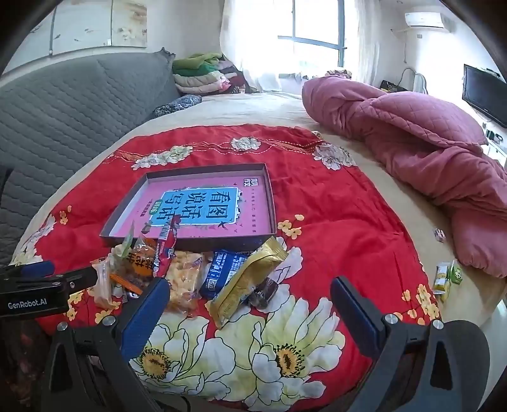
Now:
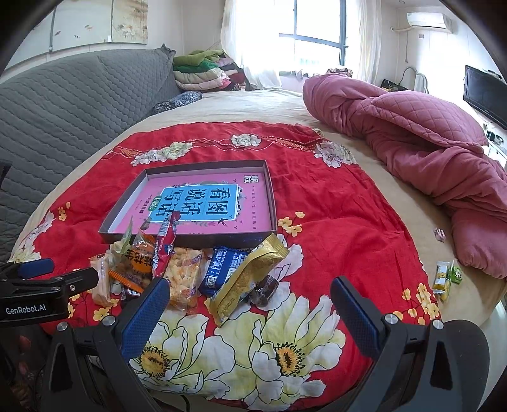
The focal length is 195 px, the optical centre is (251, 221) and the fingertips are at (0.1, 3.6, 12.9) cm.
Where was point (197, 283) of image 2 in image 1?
[197, 286]
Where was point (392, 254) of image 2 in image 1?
[391, 255]
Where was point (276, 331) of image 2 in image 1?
[275, 332]
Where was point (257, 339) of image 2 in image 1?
[257, 341]
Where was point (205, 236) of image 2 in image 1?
[205, 239]
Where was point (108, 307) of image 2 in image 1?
[110, 309]
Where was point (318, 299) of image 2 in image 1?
[318, 300]
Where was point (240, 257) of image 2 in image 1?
[240, 260]
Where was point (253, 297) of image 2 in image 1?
[253, 299]
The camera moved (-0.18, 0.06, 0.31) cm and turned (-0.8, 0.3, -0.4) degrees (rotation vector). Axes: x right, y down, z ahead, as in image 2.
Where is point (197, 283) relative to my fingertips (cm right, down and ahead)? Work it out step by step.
Match in image 1: (197, 286)
Lens distortion: small
Without the rotation = (197, 286) rotated by (0.8, -0.3, 0.4) degrees = (196, 283)
Disparity in x = 196 - 197 = -1 px, too small to triangulate
Depth by eye ≈ 22.3 cm
Right of the camera ≈ -6.6 cm
Down from the camera ≈ 7.5 cm
From the fingertips = (right, down, depth) - fingertips = (-6.6, 7.5, 22.3) - (0.1, 3.6, 12.9) = (-6.7, 3.9, 9.4) cm
Between the fingers? no
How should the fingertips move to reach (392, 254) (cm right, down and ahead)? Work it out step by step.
Match in image 1: (391, 255)
Lens distortion: too large to triangulate
Depth by eye ≈ 25.0 cm
Right of the camera ≈ 22.6 cm
Down from the camera ≈ 5.2 cm
From the fingertips = (right, down, depth) - fingertips = (22.6, 5.2, 25.0) - (0.1, 3.6, 12.9) = (22.5, 1.6, 12.1) cm
Between the fingers? no
